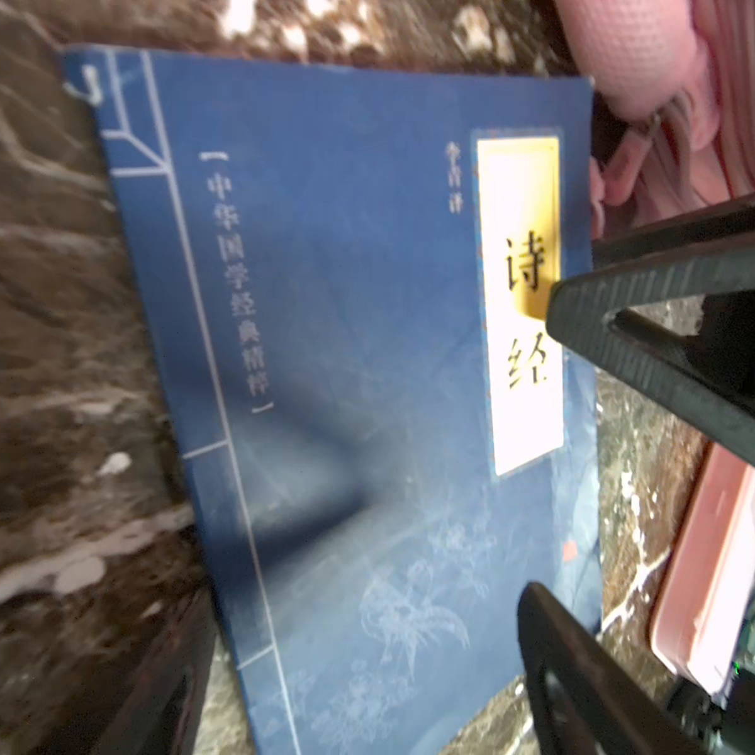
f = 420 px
if the hand moves 0.2 m straight ahead, does it still fall short of the yellow label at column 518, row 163
(yes/no)
No.
What forward distance along the approach axis separates the fingertips from the blue book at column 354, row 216 (m)?
0.038 m.
Operator question: is the yellow label on the right of the gripper? (yes/no)
Yes.
what correction lines the end effector up with the blue book? horizontal and vertical
Report lengths in m.
0.000 m left, then 0.073 m up.
